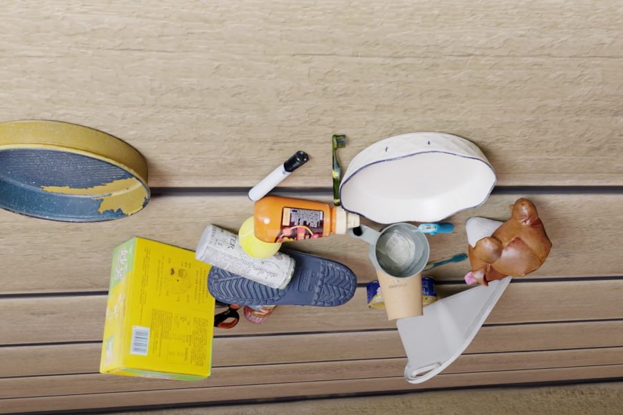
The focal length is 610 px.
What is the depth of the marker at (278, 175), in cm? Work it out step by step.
Opposite edges: (249, 199), (306, 153)
Physical size across the line of sight ≈ 9.5 cm
Apparent size = √((306 − 249)² + (199 − 153)²) = 73 px
Depth = focal length × physical size ÷ apparent size = 610 × 9.5 ÷ 73 = 79.4 cm
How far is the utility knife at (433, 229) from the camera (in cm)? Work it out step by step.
Opposite edges: (417, 229), (454, 227)
Physical size across the line of sight ≈ 5.4 cm
Apparent size = √((454 − 417)² + (229 − 227)²) = 37 px
Depth = focal length × physical size ÷ apparent size = 610 × 5.4 ÷ 37 = 89.0 cm
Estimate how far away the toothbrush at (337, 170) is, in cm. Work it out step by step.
Opposite edges: (339, 134), (337, 206)
Physical size across the line of sight ≈ 9.4 cm
Apparent size = √((339 − 337)² + (206 − 134)²) = 72 px
Depth = focal length × physical size ÷ apparent size = 610 × 9.4 ÷ 72 = 79.6 cm
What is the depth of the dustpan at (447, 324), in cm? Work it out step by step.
Opposite edges: (399, 335), (510, 278)
Physical size across the line of sight ≈ 26.5 cm
Apparent size = √((510 − 399)² + (335 − 278)²) = 125 px
Depth = focal length × physical size ÷ apparent size = 610 × 26.5 ÷ 125 = 129.3 cm
